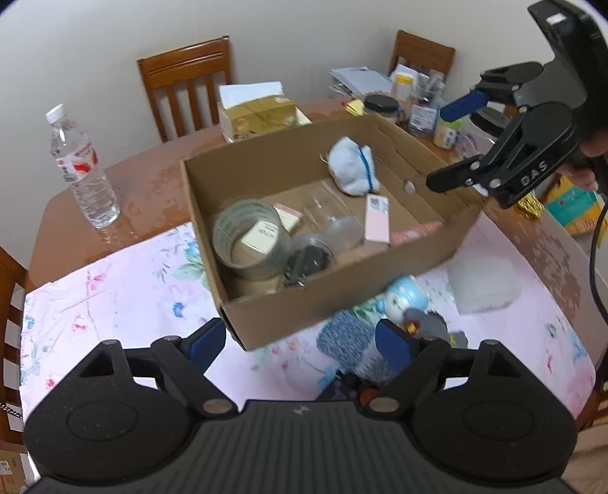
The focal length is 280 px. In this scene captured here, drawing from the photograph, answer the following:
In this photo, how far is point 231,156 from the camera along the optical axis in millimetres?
334

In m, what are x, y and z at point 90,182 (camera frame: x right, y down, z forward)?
(-0.318, -0.109, 0.331)

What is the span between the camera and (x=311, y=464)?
0.04 metres

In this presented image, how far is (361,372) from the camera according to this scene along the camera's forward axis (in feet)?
0.73

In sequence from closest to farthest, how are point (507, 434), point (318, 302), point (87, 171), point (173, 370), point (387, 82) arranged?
point (507, 434), point (173, 370), point (318, 302), point (87, 171), point (387, 82)

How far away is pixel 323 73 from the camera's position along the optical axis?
1.20 metres

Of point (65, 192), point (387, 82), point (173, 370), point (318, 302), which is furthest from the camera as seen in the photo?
point (387, 82)

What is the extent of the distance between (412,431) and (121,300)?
35.7cm

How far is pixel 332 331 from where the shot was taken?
245mm

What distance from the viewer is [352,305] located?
0.942 feet

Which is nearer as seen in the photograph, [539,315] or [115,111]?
[539,315]

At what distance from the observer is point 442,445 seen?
42mm

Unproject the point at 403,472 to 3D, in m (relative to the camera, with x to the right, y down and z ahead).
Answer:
(0.018, 0.039, 0.037)

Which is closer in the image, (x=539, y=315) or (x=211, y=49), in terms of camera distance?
(x=539, y=315)

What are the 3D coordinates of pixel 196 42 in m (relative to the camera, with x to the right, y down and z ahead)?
(-0.422, -0.862, 0.847)

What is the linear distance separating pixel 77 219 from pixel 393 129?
56.3cm

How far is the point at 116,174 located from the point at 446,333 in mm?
630

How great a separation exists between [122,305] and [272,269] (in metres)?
0.20

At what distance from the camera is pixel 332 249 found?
0.32m

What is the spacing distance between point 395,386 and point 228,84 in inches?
49.42

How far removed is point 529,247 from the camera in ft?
1.15

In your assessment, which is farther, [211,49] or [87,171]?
[211,49]

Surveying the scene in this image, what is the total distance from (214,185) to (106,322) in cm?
22.8
